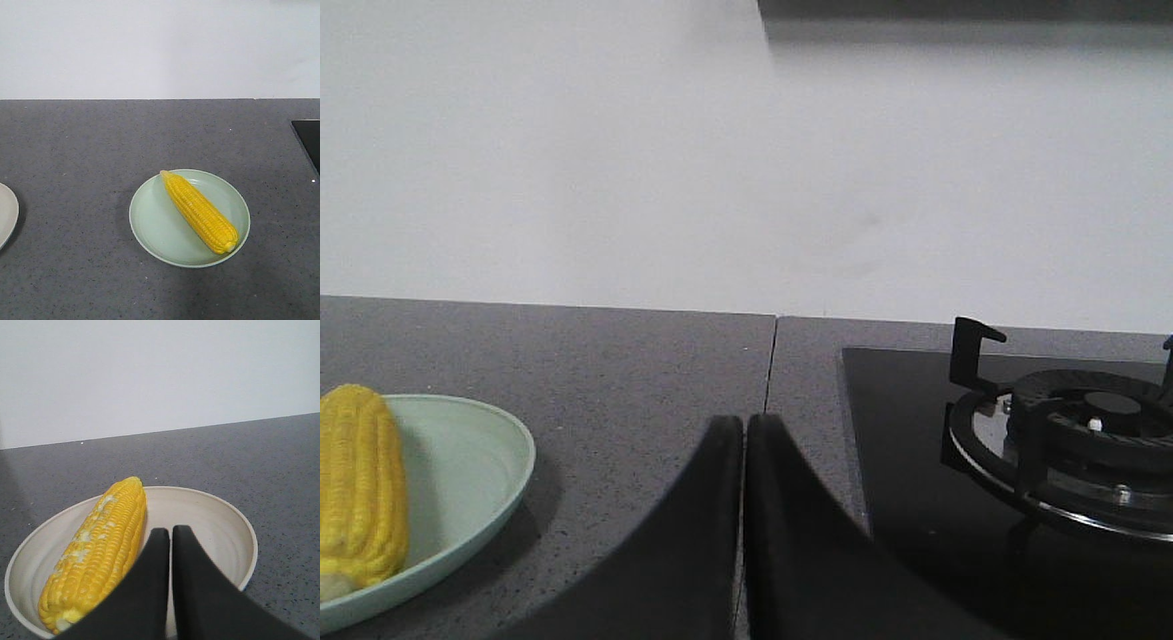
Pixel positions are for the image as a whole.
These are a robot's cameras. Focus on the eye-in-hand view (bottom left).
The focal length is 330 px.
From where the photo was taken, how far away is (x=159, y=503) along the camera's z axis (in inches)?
13.26

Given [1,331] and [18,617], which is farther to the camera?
[1,331]

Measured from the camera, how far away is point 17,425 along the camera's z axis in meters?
0.642

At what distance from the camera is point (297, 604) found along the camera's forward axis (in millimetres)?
221

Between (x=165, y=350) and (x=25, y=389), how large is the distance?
0.267m

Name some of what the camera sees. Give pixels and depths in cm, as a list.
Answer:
- cream plate (220, 519): 29.9 cm

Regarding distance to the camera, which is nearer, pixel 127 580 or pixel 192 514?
pixel 127 580

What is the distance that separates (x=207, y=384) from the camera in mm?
623

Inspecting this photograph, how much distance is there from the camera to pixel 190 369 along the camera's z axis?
0.612m

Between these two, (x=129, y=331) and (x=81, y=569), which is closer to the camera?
(x=81, y=569)

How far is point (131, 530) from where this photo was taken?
0.902ft

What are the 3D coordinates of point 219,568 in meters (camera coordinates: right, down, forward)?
(0.045, 0.066, 0.250)

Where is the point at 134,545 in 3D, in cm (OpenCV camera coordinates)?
(-2.1, 5.3, 27.1)

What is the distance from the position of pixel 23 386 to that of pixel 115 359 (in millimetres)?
177

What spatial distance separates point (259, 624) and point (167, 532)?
0.055 metres

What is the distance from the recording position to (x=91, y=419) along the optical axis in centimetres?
64.2

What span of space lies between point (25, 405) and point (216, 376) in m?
0.363

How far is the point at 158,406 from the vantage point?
63.6cm
